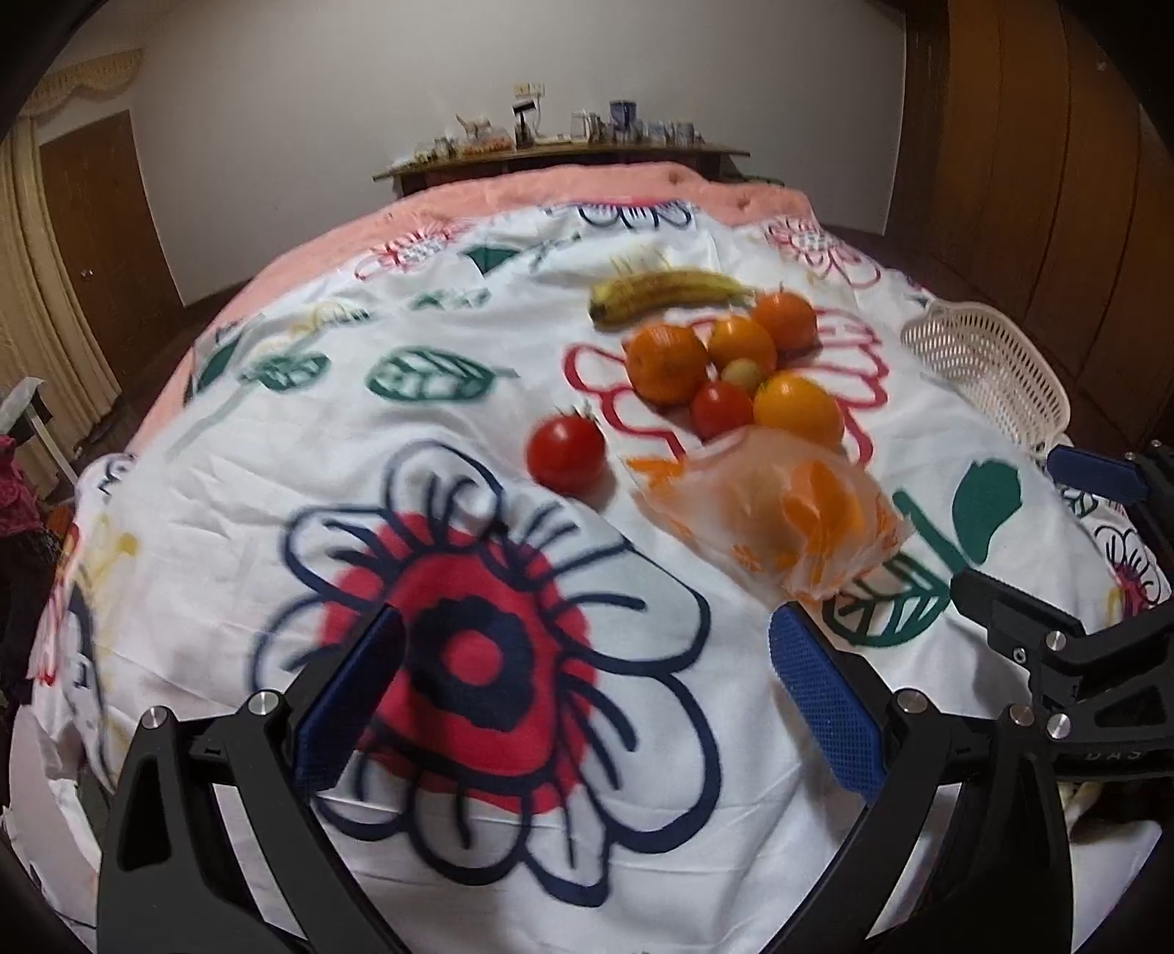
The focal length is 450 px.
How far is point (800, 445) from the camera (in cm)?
14.0
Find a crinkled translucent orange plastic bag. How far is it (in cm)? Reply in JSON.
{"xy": [778, 507], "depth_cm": 12.0}
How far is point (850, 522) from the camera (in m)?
0.114
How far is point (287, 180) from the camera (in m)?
2.005
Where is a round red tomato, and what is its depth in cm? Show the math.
Location: (567, 450)
Opposite edges: (527, 441), (606, 465)
Apparent span = √((606 − 527)² + (465 − 441)²) = 83 px
True span ≈ 3.0 cm
Distance from the camera = focal length × true span ÷ apparent span = 450 × 3.0 ÷ 83 = 16.3 cm
